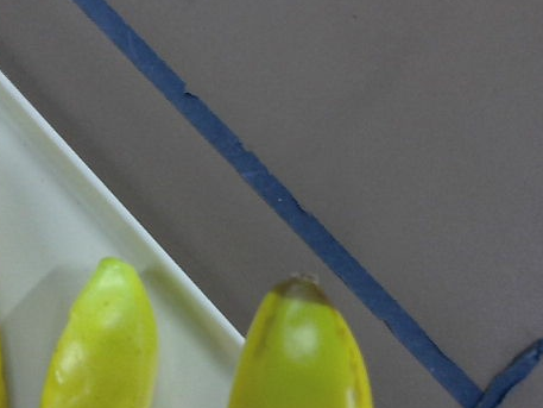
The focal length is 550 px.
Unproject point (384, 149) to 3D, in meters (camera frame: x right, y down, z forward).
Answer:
(0.046, -0.022, 0.227)

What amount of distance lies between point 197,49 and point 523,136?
0.468 feet

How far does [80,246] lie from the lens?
19.8 centimetres

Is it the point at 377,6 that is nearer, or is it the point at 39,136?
the point at 39,136

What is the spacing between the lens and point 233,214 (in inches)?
8.31

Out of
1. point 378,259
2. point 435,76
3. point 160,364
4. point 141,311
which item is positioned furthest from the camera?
point 435,76

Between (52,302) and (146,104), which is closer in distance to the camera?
(52,302)

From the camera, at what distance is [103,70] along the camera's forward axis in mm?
213

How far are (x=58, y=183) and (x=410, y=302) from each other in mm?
140

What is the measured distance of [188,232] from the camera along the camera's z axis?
8.14 inches

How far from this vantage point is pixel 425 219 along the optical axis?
8.83 inches

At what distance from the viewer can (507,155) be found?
23.6 cm

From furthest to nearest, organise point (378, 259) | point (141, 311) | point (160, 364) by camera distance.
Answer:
point (378, 259) → point (160, 364) → point (141, 311)

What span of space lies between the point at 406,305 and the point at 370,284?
0.053 feet

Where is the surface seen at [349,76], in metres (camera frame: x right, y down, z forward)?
(0.033, -0.053, 0.231)

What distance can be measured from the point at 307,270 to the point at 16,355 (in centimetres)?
10.7

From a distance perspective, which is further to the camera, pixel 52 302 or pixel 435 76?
pixel 435 76

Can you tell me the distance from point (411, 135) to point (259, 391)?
0.140 meters

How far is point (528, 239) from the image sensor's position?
230mm

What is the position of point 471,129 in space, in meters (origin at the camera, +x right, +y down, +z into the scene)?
(0.084, -0.032, 0.236)

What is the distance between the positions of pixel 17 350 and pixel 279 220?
4.06 inches

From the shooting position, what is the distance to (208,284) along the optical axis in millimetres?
204

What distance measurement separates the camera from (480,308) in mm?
221
